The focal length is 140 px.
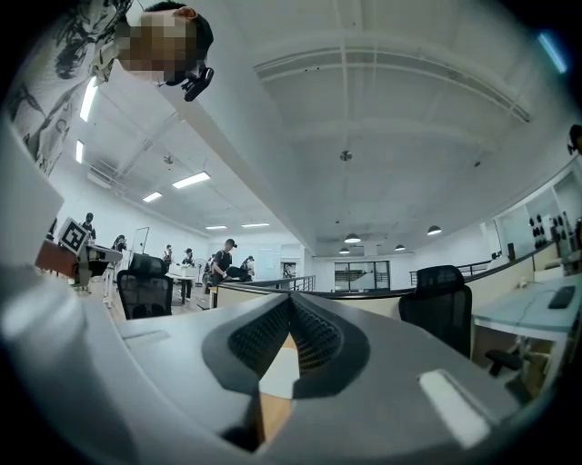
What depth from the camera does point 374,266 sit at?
19.762 ft

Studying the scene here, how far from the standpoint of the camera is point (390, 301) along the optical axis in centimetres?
69.1

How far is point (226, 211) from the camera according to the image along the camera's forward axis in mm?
5660

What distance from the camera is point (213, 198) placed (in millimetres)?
4716

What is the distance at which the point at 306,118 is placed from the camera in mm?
2008

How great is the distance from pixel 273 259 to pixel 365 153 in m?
4.851

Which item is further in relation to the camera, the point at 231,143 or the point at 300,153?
the point at 300,153

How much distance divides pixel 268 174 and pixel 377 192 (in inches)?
142.16

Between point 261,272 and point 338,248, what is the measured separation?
3.818m

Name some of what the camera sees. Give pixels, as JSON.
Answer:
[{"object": "shirt", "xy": [276, 373]}]

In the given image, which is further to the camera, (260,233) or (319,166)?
(260,233)

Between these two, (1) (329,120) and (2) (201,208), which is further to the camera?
(2) (201,208)

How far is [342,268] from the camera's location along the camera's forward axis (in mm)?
6278

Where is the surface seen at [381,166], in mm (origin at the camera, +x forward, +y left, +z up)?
(2840, -2183, 1474)

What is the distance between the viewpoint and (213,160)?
2973 millimetres

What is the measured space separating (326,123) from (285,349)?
2954mm

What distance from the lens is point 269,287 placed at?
1.982 metres

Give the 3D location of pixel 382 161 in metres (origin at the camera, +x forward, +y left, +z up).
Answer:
(2.681, -2.110, 1.538)
